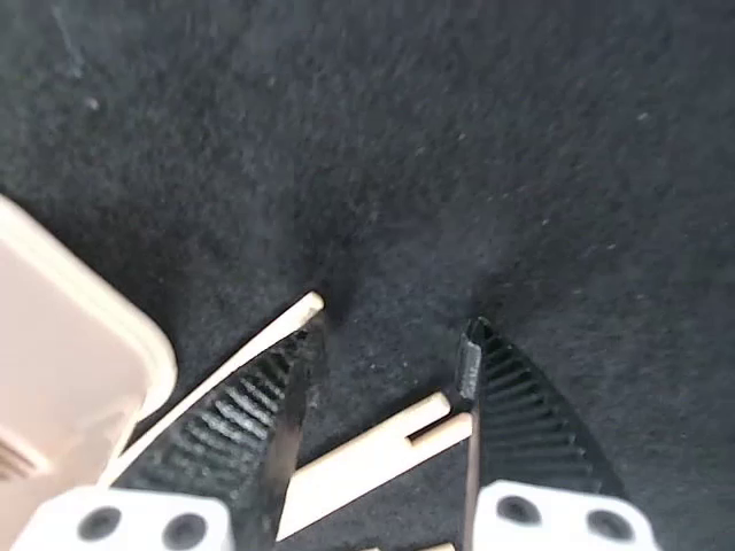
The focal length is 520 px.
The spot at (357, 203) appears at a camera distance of 12.2 centimeters.
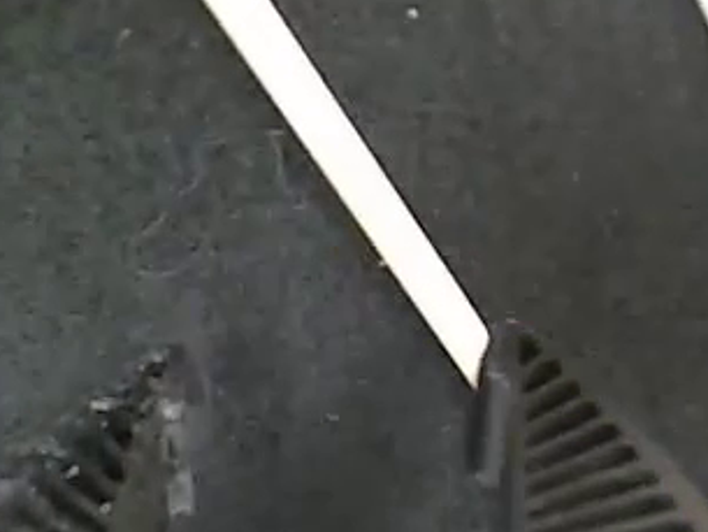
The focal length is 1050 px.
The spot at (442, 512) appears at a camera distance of 15.1 centimeters.
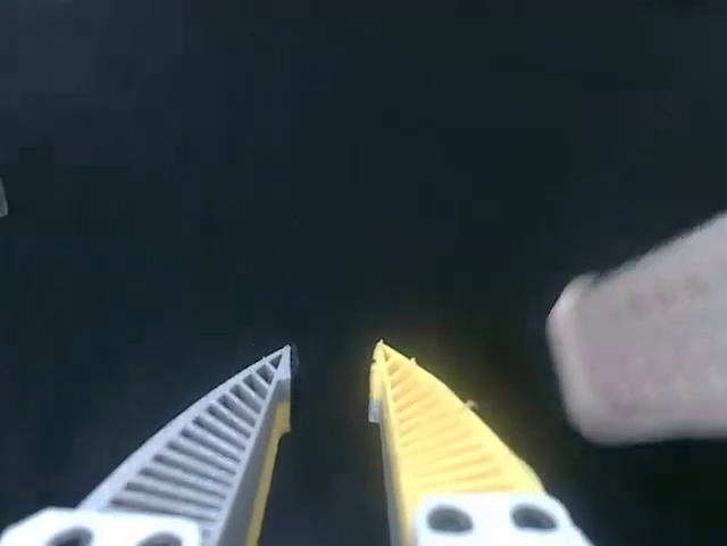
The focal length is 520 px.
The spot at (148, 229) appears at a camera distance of 22.5 centimeters.
